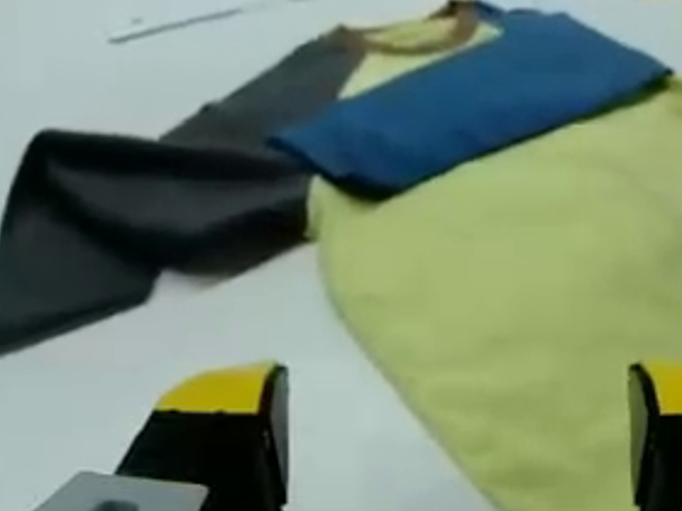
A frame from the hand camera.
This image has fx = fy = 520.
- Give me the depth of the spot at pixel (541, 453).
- Somewhere near 184 millimeters.
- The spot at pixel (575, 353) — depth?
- Close to 211 millimeters.
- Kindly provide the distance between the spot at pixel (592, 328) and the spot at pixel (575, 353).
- The distance is about 17 millimeters.
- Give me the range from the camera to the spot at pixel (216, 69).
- About 369 millimeters.
